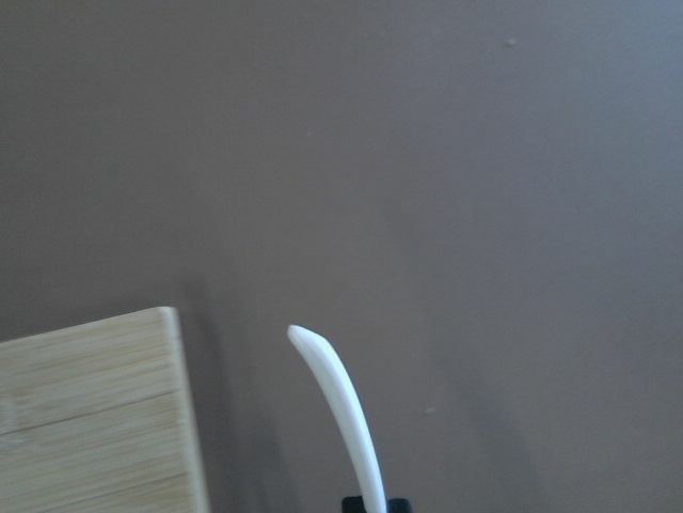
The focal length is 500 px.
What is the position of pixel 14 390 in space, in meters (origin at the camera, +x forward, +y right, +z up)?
(0.188, -0.125, -0.050)

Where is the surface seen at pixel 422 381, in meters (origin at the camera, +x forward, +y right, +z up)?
(0.221, 0.036, -0.054)

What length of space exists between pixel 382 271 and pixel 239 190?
2.92 inches

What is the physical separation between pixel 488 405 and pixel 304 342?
0.094m

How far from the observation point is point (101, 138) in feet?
0.718

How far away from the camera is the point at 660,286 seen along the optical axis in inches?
9.37

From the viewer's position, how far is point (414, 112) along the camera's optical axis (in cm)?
23.7

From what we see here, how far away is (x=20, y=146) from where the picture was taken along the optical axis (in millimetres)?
214

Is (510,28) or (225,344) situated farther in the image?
(510,28)

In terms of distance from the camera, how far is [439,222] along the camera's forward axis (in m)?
0.231

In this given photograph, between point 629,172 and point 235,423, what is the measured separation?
0.220 metres

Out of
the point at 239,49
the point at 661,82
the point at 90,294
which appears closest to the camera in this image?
the point at 90,294

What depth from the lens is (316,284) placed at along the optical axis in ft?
0.725

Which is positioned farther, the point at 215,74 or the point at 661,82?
the point at 661,82

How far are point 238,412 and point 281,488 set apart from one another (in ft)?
0.119

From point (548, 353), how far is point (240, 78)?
0.190 m

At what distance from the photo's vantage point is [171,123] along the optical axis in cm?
22.3

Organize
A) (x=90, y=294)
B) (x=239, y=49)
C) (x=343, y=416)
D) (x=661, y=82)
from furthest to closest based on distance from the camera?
(x=661, y=82)
(x=239, y=49)
(x=90, y=294)
(x=343, y=416)

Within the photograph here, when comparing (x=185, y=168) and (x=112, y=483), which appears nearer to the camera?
(x=112, y=483)

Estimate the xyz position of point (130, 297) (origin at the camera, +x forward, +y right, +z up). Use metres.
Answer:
(0.211, -0.090, -0.016)

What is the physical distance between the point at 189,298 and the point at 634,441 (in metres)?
0.211

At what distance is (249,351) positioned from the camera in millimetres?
213

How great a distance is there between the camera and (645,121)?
0.249 m
